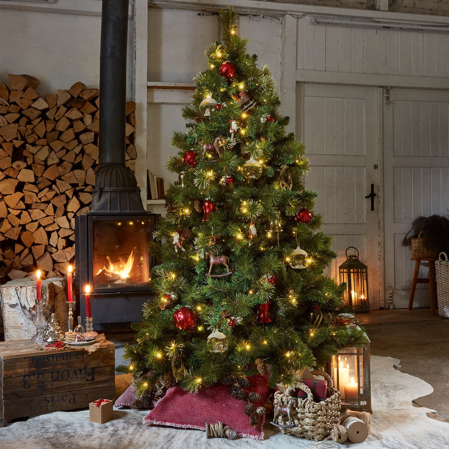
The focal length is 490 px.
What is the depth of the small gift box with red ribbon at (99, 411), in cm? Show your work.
Endpoints: (100, 398), (100, 423)
Real size ≈ 11.3 cm
Size in pixels = 423 − 398 = 25 px
Depth = focal length × real size ÷ size in pixels = 490 × 11.3 ÷ 25 = 221.5 cm
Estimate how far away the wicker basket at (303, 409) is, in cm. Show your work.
Endpoints: (314, 370), (314, 440)
Real size ≈ 29.2 cm
Size in pixels = 440 − 370 = 70 px
Depth = focal length × real size ÷ size in pixels = 490 × 29.2 ÷ 70 = 204.4 cm
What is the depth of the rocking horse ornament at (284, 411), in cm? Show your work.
Endpoints: (290, 399), (290, 428)
Real size ≈ 12.4 cm
Size in pixels = 428 − 399 = 29 px
Depth = focal length × real size ÷ size in pixels = 490 × 12.4 ÷ 29 = 209.5 cm
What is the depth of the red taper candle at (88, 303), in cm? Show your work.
Endpoints: (87, 284), (88, 317)
Real size ≈ 15.9 cm
Size in pixels = √((88 − 87)² + (317 − 284)²) = 33 px
Depth = focal length × real size ÷ size in pixels = 490 × 15.9 ÷ 33 = 236.1 cm
